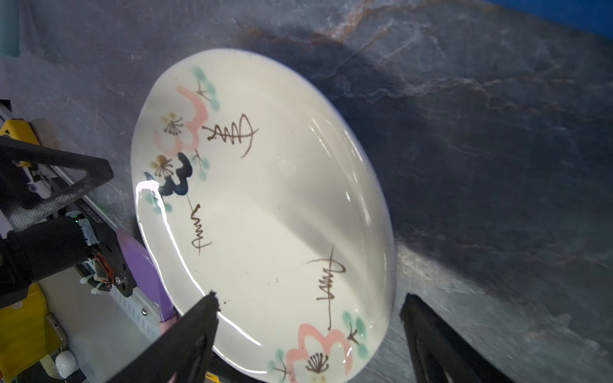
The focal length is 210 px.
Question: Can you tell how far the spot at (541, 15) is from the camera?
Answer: Looks like 7.9 centimeters.

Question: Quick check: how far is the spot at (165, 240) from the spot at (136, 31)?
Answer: 16.3 centimeters or so.

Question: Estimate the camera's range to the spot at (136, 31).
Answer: Depth: 17.7 centimeters.

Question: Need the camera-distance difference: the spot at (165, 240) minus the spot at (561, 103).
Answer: About 9.6 centimeters further away.

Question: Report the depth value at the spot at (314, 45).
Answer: Roughly 11.7 centimeters.

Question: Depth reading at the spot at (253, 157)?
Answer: Around 12.7 centimeters.

